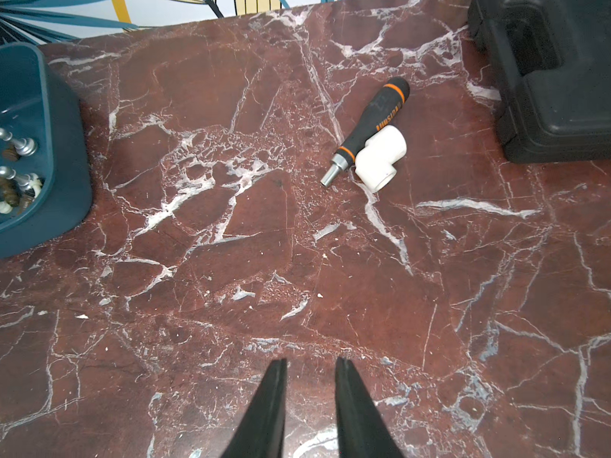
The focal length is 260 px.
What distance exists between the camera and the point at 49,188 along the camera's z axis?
265 millimetres

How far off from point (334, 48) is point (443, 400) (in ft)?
1.38

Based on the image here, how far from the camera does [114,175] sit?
0.34 metres

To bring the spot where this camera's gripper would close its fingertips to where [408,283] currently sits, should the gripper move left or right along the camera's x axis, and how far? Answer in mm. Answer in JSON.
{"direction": "right", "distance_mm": 107}

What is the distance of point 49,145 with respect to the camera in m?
0.28

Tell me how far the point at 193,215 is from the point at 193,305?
3.92 inches

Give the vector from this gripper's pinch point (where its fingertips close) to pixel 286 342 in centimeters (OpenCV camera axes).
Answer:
(-2.1, 5.9, 17.1)

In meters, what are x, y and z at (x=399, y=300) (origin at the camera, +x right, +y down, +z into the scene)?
(0.098, 0.070, 0.268)

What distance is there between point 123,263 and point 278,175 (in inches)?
8.14

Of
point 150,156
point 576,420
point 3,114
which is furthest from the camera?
point 3,114

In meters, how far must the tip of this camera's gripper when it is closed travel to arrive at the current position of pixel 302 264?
0.19

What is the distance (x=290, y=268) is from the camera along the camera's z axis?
0.29m

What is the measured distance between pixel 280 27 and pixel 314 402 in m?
0.47

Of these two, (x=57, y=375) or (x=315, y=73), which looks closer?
(x=57, y=375)

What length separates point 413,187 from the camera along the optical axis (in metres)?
0.30

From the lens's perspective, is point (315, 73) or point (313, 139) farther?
point (315, 73)

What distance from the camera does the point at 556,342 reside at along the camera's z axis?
245 mm

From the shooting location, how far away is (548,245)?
27.0 centimetres

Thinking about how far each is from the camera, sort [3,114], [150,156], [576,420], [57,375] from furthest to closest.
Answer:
[3,114], [150,156], [57,375], [576,420]

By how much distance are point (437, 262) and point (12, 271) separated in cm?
49.6

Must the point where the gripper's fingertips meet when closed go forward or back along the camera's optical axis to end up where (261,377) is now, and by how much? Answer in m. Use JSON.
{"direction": "forward", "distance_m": 0.164}

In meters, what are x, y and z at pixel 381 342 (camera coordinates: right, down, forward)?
(0.076, 0.106, 0.259)

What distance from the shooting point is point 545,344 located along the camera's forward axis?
0.25 metres

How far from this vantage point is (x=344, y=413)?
0.07m

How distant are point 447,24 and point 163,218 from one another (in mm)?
459

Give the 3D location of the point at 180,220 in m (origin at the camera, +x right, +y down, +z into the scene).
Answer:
(-0.152, -0.010, 0.314)

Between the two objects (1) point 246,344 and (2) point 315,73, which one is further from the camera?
(2) point 315,73
